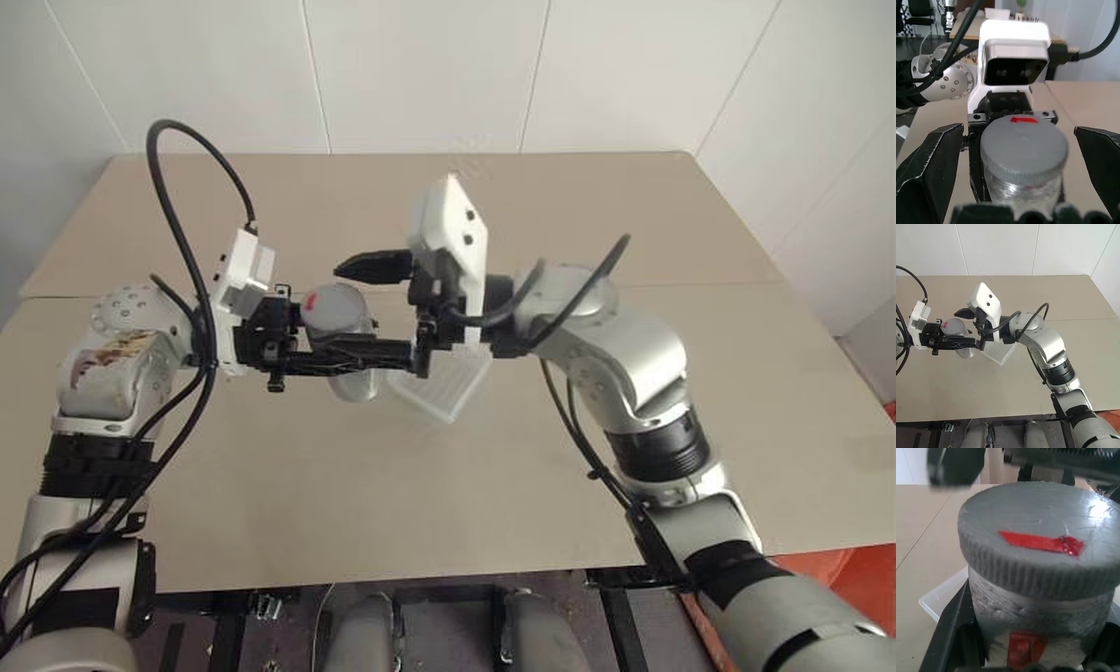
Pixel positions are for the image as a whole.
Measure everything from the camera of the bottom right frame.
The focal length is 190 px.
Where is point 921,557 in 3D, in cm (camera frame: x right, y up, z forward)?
(-17.1, 0.5, 36.3)

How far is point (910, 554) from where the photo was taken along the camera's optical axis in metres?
0.371

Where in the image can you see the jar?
[1041, 620]

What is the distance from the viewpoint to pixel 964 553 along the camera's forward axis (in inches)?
2.32

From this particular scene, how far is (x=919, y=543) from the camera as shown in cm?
39.8

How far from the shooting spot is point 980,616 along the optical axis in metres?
0.061

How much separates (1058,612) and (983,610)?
24 mm

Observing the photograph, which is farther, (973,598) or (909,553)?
(909,553)

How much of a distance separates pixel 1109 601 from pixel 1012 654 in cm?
3.6

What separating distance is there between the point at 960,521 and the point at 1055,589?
0.036 m

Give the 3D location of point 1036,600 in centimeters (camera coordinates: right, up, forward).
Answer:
(0.8, -1.2, 5.5)

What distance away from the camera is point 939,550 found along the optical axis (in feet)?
1.241

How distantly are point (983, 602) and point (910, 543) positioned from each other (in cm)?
40.3

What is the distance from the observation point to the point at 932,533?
0.431 meters

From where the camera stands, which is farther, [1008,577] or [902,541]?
[902,541]

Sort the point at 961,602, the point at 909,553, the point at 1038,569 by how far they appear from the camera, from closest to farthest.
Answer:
the point at 1038,569 → the point at 961,602 → the point at 909,553

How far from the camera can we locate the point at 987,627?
0.060 meters

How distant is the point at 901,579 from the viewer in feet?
1.037
